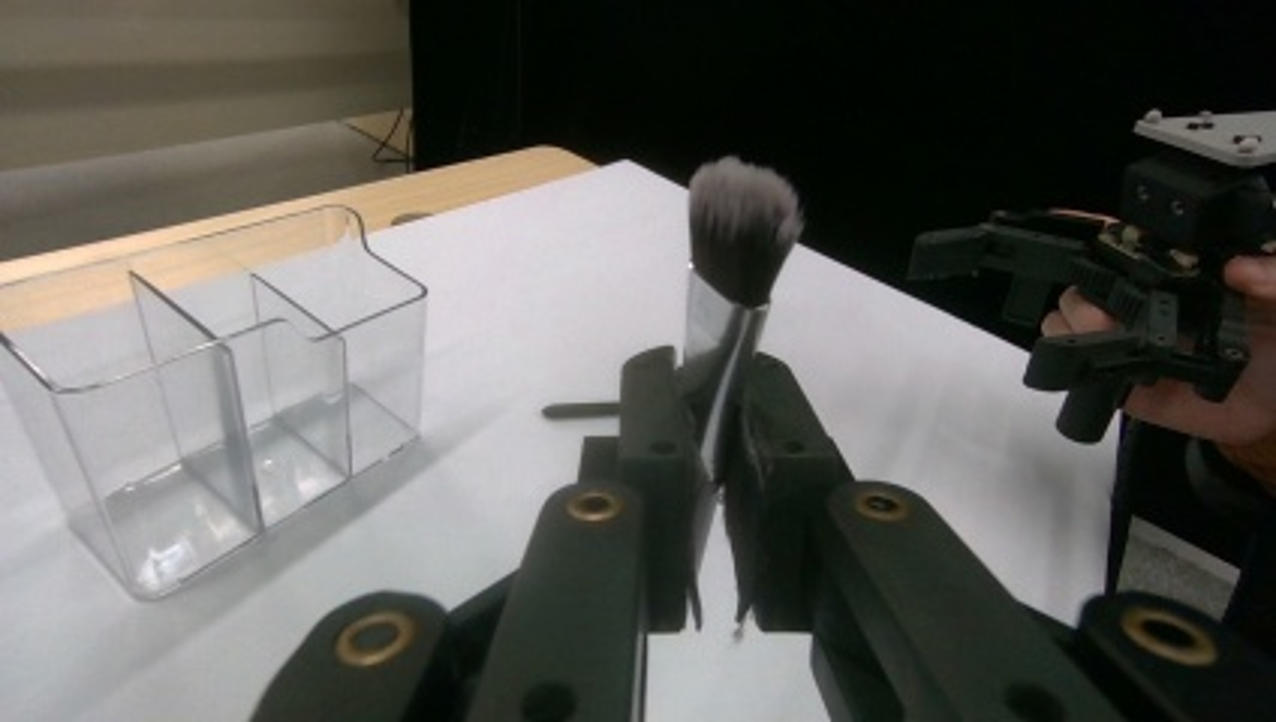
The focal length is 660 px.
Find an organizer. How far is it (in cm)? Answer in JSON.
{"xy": [209, 356], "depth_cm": 19.9}
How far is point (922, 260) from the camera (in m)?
0.340
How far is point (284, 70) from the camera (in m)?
1.465
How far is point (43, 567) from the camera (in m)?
0.233
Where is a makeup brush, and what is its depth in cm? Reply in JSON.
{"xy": [747, 212], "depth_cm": 7.7}
